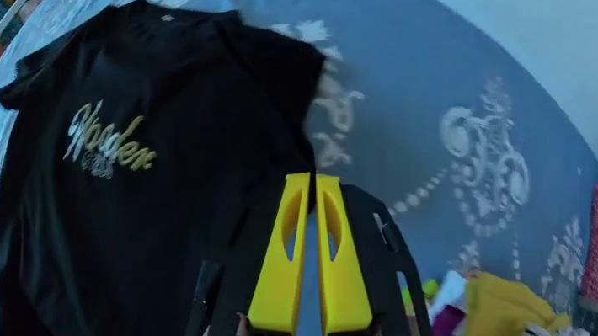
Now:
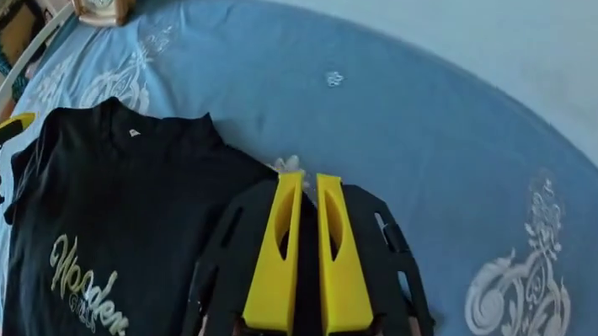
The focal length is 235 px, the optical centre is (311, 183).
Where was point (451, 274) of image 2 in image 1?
[428, 106]
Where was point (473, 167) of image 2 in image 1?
[441, 50]
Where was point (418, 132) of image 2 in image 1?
[402, 23]
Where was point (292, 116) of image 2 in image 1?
[317, 1]
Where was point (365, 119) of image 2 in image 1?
[367, 10]
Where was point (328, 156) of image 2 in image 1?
[342, 24]
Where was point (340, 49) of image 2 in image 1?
out of view
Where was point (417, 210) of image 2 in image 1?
[402, 63]
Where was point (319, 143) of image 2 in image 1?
[336, 17]
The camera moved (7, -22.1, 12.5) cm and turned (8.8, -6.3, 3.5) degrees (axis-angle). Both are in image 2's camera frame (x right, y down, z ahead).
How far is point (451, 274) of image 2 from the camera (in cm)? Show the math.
Match in image 1: (428, 106)
Lens distortion: too large to triangulate
Estimated depth ≈ 26.9 cm
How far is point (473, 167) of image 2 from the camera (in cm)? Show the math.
Match in image 1: (441, 50)
Lens distortion: too large to triangulate
Estimated depth ≈ 31.4 cm
